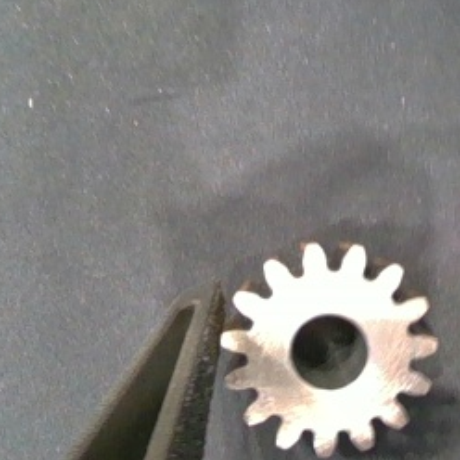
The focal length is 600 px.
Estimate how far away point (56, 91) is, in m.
0.130
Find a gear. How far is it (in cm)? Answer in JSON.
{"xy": [327, 344], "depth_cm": 13.3}
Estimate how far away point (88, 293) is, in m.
0.137
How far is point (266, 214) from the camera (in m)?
0.138
